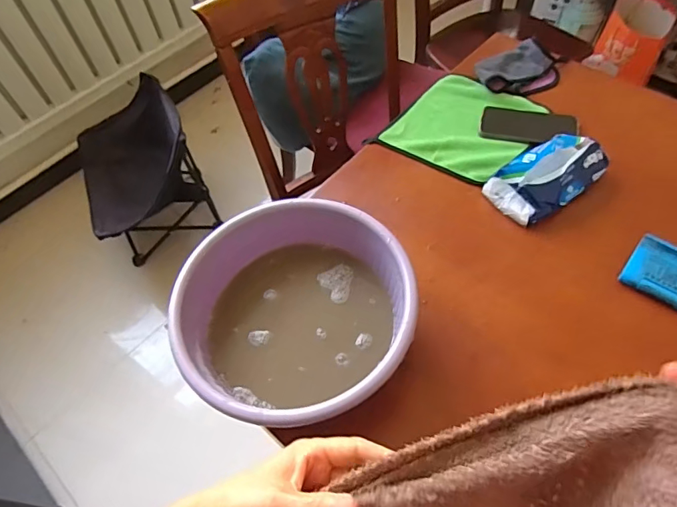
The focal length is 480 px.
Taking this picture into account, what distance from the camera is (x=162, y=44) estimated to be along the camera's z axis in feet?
5.883

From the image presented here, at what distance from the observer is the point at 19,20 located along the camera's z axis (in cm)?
144.3

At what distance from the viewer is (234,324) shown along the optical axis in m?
0.650

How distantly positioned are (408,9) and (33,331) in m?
1.560

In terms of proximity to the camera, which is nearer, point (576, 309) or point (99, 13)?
point (576, 309)

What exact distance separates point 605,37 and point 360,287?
1.517 metres

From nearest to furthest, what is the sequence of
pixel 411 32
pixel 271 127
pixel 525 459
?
pixel 525 459 → pixel 271 127 → pixel 411 32

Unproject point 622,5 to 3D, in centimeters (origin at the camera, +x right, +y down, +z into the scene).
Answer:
(98.9, -86.6, 167.1)

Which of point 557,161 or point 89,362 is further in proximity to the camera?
point 89,362

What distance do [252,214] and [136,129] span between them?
1108 mm

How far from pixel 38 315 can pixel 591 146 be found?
1642 millimetres

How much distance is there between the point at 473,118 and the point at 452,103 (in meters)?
0.053

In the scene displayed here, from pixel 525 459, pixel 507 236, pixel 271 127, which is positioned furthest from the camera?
pixel 271 127

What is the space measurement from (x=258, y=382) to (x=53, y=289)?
1.310 meters

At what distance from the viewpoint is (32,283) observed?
1.595 metres

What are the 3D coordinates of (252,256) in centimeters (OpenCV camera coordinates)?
(-12.2, 0.4, 68.3)

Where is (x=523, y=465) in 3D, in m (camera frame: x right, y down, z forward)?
(0.109, 0.125, 0.283)

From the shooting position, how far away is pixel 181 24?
179.7 centimetres

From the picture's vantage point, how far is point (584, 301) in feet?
2.130

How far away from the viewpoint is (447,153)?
0.818 meters

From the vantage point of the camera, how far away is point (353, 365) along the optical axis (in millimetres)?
602

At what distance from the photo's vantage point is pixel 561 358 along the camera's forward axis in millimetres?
614
